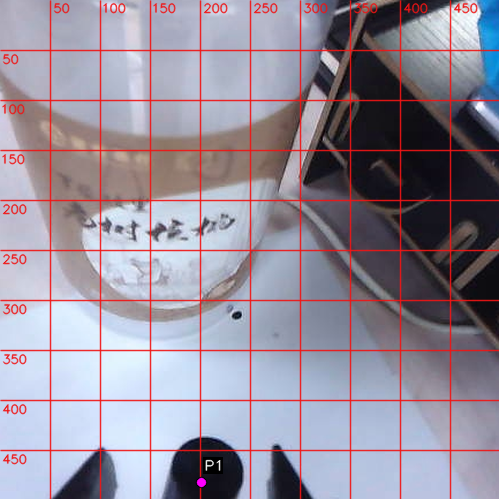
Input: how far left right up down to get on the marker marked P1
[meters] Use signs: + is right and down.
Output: +0.000, +0.011
